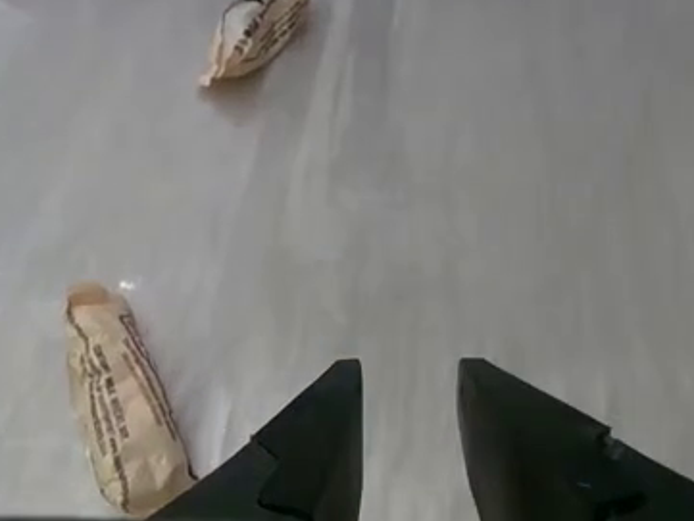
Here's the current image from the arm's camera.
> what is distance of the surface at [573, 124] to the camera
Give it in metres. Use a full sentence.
The estimated depth of the surface at [573, 124] from the camera is 0.279 metres.
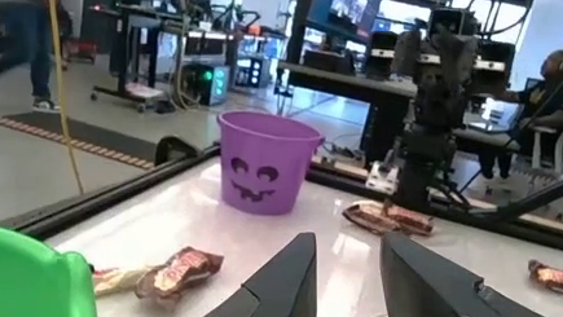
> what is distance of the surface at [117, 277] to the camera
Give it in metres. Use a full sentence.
The estimated depth of the surface at [117, 277] from the camera is 0.379 metres.
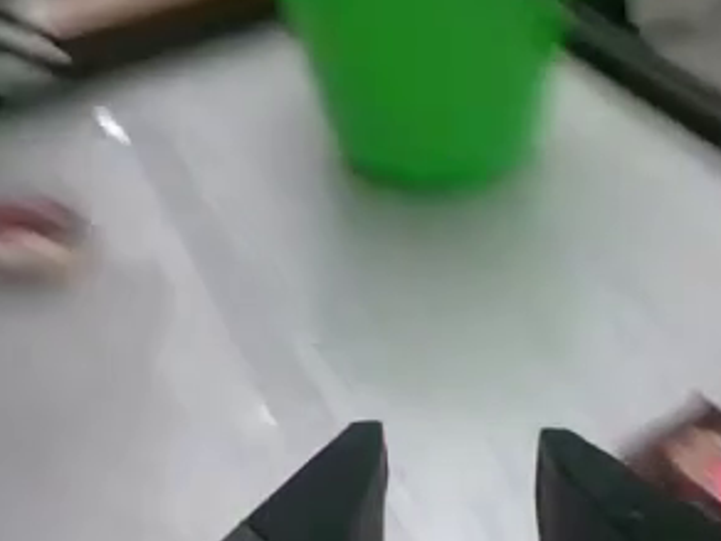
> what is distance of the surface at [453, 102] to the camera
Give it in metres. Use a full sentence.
The estimated depth of the surface at [453, 102] from the camera is 0.363 metres.
